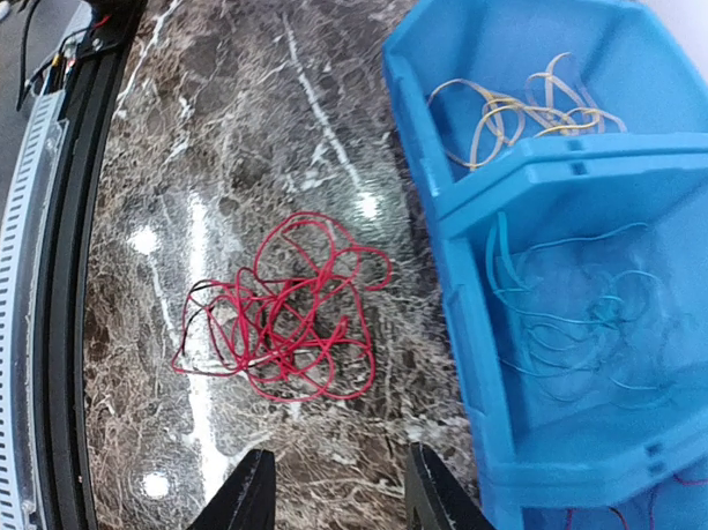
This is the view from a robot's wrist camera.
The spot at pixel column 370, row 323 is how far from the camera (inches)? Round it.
10 inches
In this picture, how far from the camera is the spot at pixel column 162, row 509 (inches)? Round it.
9 inches
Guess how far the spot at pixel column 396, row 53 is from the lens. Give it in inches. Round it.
10 inches
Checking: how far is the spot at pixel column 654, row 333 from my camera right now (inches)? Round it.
10 inches
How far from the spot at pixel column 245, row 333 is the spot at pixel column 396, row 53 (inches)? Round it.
9 inches
